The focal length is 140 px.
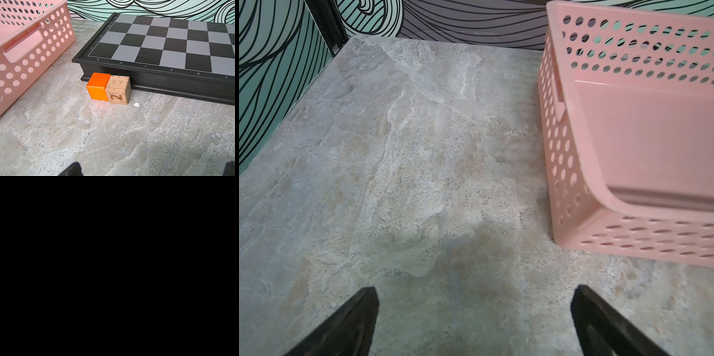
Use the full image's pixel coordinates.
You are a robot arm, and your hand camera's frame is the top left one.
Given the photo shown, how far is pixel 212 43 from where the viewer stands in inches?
8.87

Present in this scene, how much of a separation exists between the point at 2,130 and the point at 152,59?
0.751 ft

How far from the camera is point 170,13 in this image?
1.277ft

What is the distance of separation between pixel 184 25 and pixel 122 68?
6.59 inches

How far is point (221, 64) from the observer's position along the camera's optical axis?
193mm

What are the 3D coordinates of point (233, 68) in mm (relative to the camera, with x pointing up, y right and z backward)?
(27, 172, -184)

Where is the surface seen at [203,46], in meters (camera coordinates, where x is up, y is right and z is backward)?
(0.067, 0.148, -0.225)

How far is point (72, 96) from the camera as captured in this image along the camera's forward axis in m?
0.255

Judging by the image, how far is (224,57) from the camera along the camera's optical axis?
201 mm

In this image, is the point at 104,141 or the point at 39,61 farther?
the point at 39,61

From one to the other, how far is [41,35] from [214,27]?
1.058 ft

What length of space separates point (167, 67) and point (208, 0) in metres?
0.278

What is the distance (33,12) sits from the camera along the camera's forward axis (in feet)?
1.233

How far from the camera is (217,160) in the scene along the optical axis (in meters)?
0.152

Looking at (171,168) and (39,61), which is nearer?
(171,168)

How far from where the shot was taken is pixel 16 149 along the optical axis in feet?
0.701

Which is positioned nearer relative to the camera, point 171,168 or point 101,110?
point 171,168
